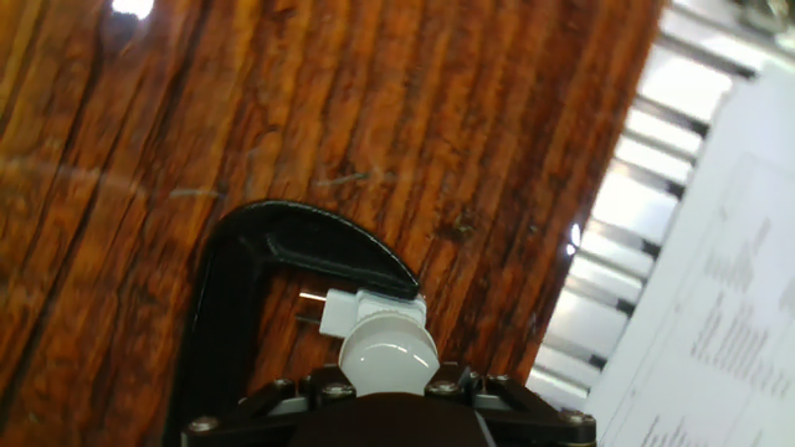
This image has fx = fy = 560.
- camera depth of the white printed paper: 361 mm
